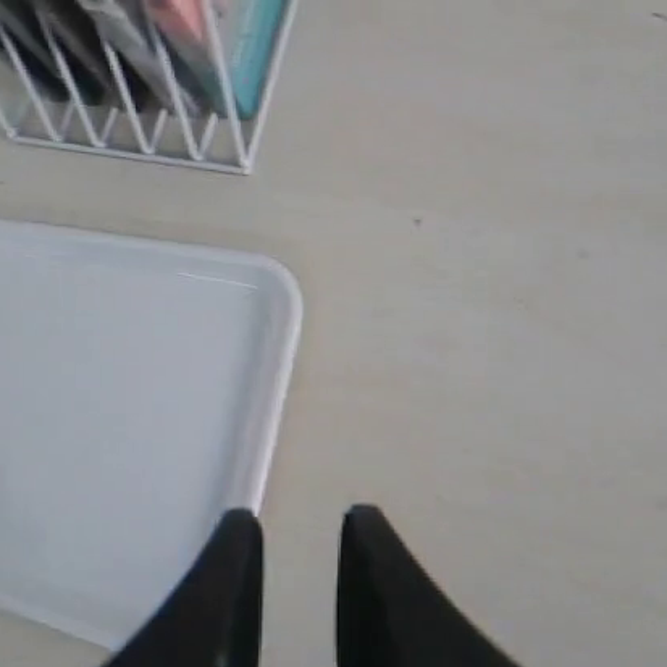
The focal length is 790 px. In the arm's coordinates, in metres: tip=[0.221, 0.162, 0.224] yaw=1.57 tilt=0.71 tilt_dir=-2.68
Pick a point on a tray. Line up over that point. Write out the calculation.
Tray: at (60, 404)
Going straight down, the gripper lands at: (488, 574)
Offset right in the picture ~ -0.212 m
Offset up in the picture ~ 0.082 m
Picture right, in the arm's axes = (cos(yaw), sin(yaw)) = (cos(1.57), sin(1.57)) = (0.001, 1.000)
Picture up, in the arm's axes = (-sin(yaw), cos(yaw)) = (-1.000, 0.001)
Move = offset right * picture right + offset up * picture up = -0.212 * (0.001, 1.000) + 0.082 * (-1.000, 0.001) = (-0.082, -0.212) m
New position = tip + move = (0.221, 0.162) + (-0.082, -0.212) = (0.139, -0.050) m
Length of the move = sqrt((-0.082)**2 + (-0.212)**2) = 0.227 m
Lined up already (within 0.02 m)? 0.227 >= 0.02, so no
